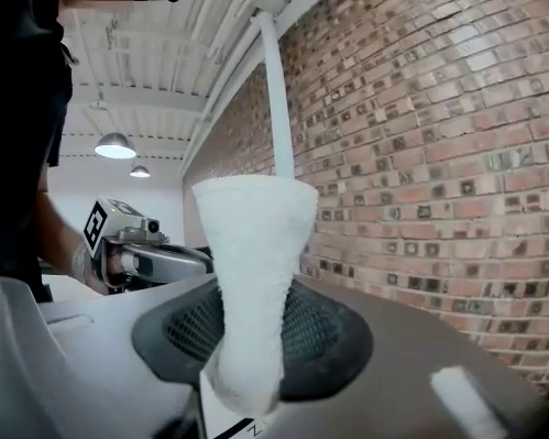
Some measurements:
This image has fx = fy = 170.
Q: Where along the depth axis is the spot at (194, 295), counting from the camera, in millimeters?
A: 75 mm
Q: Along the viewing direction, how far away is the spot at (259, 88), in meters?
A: 1.164 m
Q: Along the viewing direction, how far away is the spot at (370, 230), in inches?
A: 24.8 in
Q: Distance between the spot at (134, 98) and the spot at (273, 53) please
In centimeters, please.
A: 241.3 cm
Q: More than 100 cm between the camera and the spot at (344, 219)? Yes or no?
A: no
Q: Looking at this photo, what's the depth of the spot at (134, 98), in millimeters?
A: 1589 mm
